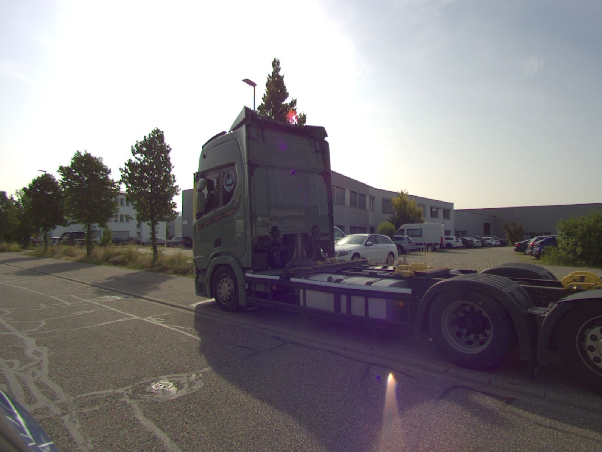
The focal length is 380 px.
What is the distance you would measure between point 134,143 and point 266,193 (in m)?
11.3

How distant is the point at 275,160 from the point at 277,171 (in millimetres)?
229

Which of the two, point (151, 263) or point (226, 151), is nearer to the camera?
point (226, 151)

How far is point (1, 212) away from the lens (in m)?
37.8

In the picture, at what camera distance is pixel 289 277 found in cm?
631

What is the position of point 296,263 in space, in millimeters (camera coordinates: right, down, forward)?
(-91, 813, 8344)

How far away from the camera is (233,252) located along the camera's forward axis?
284 inches

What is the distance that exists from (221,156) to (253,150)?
807mm

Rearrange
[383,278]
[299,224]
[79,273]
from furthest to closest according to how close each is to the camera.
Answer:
[79,273] → [299,224] → [383,278]

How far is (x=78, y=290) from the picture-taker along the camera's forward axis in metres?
11.0

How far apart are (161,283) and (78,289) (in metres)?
2.31

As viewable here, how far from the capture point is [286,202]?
24.7 feet

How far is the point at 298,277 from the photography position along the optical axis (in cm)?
635

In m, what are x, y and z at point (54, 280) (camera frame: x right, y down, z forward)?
(-8.62, 1.87, 13.44)

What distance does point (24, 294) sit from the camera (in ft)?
32.7

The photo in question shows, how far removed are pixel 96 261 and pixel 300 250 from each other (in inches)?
671

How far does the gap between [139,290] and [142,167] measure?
7116 mm

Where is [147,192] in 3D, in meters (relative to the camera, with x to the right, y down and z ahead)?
(-6.54, -1.39, 16.23)

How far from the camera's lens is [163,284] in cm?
1158

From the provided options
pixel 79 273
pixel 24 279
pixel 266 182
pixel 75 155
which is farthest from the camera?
pixel 75 155

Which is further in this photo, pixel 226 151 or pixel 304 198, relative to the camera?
pixel 304 198

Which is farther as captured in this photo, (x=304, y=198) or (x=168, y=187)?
(x=168, y=187)

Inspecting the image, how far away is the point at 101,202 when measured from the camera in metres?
21.9
